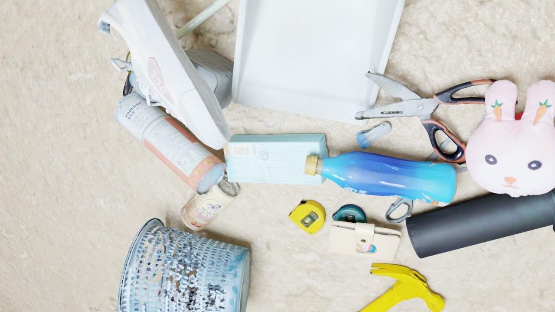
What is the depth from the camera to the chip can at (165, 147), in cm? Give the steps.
Opposite edges: (120, 99), (216, 183)
Physical span across the line of sight: about 22.3 cm
Span in the image = sqrt((216 - 120)^2 + (183 - 99)^2) = 128 px
Focal length: about 400 px
Distance = focal length * physical span / span in the image = 400 * 22.3 / 128 = 69.7 cm
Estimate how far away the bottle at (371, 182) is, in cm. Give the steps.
Opposite edges: (305, 164), (456, 187)
Physical span across the line of sight: about 23.0 cm
Span in the image = sqrt((456 - 305)^2 + (187 - 164)^2) = 153 px
Distance = focal length * physical span / span in the image = 400 * 23.0 / 153 = 60.1 cm
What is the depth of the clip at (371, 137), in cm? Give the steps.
Opposite edges: (357, 143), (389, 122)
Physical span across the line of sight: about 5.9 cm
Span in the image = sqrt((389 - 357)^2 + (143 - 122)^2) = 38 px
Distance = focal length * physical span / span in the image = 400 * 5.9 / 38 = 62.1 cm
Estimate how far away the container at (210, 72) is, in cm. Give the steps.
Opposite edges: (188, 49), (226, 107)
Physical span across the line of sight: about 11.1 cm
Span in the image = sqrt((226 - 188)^2 + (107 - 49)^2) = 69 px
Distance = focal length * physical span / span in the image = 400 * 11.1 / 69 = 64.3 cm
